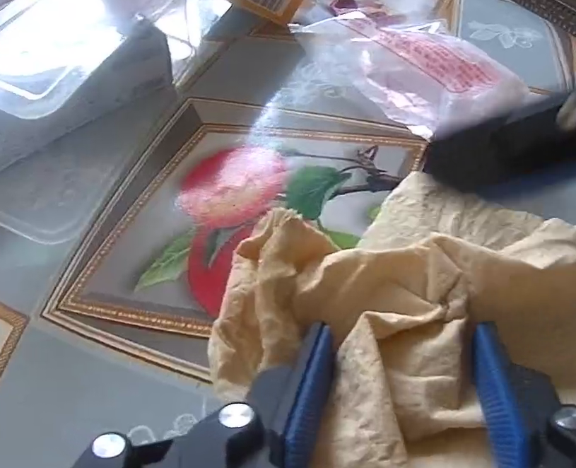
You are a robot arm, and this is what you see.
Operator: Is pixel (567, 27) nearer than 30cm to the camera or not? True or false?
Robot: False
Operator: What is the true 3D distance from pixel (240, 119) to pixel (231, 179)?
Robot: ~4.2cm
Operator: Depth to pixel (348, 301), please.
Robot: Roughly 11.2cm from the viewpoint.
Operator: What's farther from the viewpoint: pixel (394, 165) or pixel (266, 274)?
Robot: Pixel (394, 165) is the farther one.
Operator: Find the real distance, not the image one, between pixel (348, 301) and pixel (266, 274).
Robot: I get 2.3cm.
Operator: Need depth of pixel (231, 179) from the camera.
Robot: I'd say 18.0cm.
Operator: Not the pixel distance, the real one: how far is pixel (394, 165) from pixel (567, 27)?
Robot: My estimate is 73.7cm.
